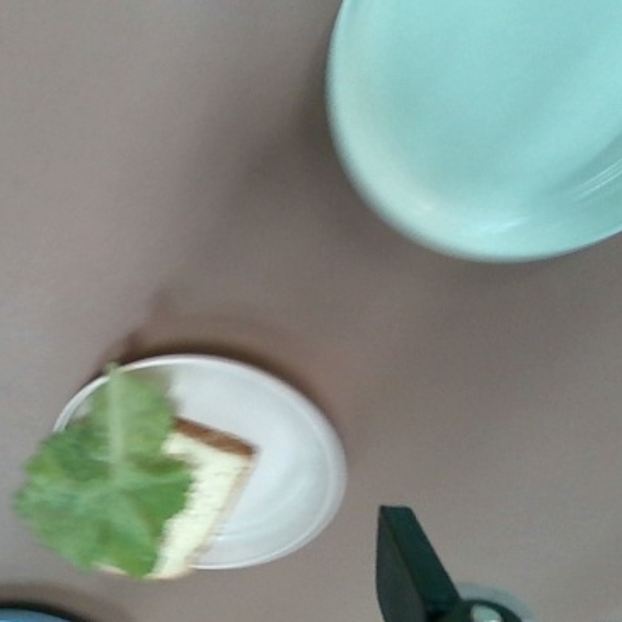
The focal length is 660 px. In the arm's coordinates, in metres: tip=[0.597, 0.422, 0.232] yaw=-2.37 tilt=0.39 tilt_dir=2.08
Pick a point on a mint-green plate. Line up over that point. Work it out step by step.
Mint-green plate: pixel (552, 45)
Spot straight below the gripper: (253, 185)
Gap right in the picture ≈ 0.145 m
Gap up in the picture ≈ 0.078 m
Picture right, in the arm's axes = (cos(yaw), sin(yaw)) = (cos(-2.37), sin(-2.37)) = (-0.717, -0.697)
Picture up, in the arm's axes = (-sin(yaw), cos(yaw)) = (0.697, -0.717)
Move = gap right × picture right + gap up × picture up = 0.145 × (-0.717, -0.697) + 0.078 × (0.697, -0.717) = (-0.050, -0.157) m
Goal = tip + move = (0.597, 0.422) + (-0.050, -0.157) = (0.547, 0.265) m
Distance to move = √((-0.050)² + (-0.157)²) = 0.165 m
Already lined up (within 0.02 m)? 0.165 ≥ 0.02, so no
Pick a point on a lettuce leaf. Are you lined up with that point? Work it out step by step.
Lettuce leaf: pixel (104, 472)
Spot straight below the gripper: (253, 185)
Gap right in the picture ≈ -0.087 m
Gap up in the picture ≈ -0.170 m
Picture right, in the arm's axes = (cos(yaw), sin(yaw)) = (cos(-2.37), sin(-2.37)) = (-0.717, -0.697)
Picture up, in the arm's axes = (-sin(yaw), cos(yaw)) = (0.697, -0.717)
Move = gap right × picture right + gap up × picture up = -0.087 × (-0.717, -0.697) + (-0.170) × (0.697, -0.717) = (-0.056, 0.183) m
Goal = tip + move = (0.597, 0.422) + (-0.056, 0.183) = (0.541, 0.605) m
Distance to move = √((-0.056)² + 0.183²) = 0.191 m
Lined up (within 0.02 m)? 0.191 ≥ 0.02, so no
